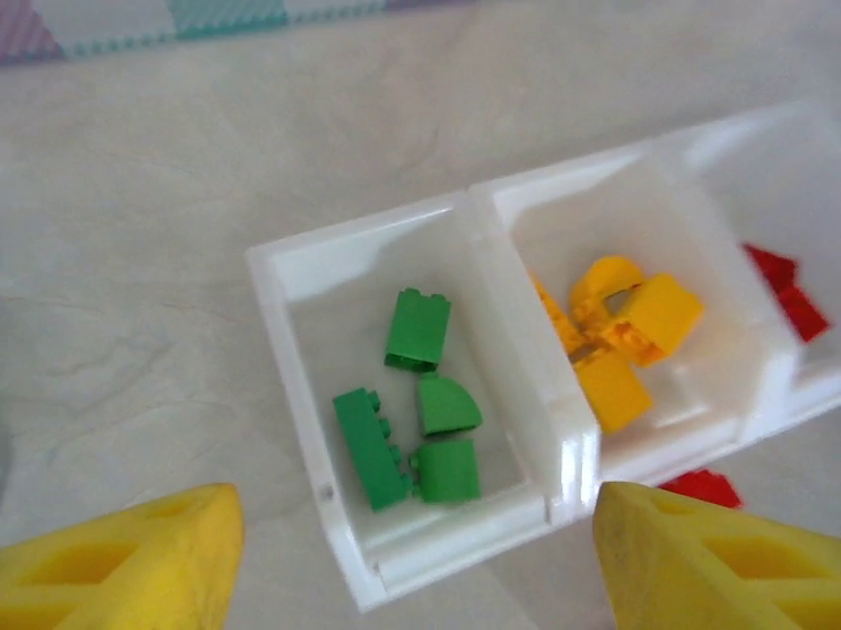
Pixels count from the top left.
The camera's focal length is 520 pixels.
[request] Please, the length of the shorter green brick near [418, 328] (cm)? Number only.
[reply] 4.5
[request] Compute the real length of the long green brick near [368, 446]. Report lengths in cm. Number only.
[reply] 6.3
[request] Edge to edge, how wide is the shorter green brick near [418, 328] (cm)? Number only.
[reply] 3.2
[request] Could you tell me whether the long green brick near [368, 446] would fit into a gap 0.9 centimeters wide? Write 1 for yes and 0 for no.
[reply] 0
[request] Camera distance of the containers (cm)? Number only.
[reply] 26.7
